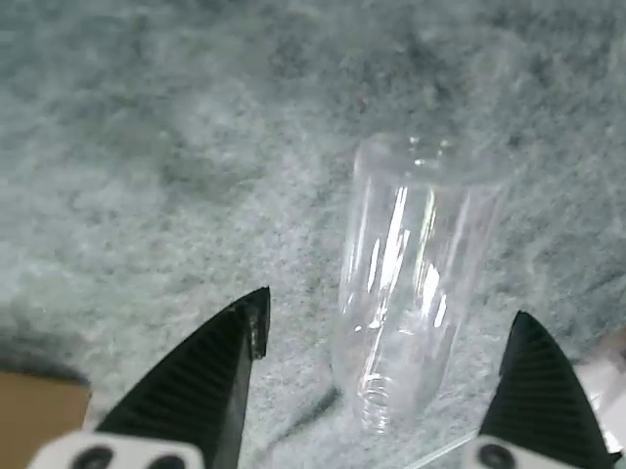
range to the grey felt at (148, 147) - 132 millimetres
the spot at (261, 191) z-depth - 147 millimetres
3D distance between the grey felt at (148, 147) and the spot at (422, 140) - 88 millimetres
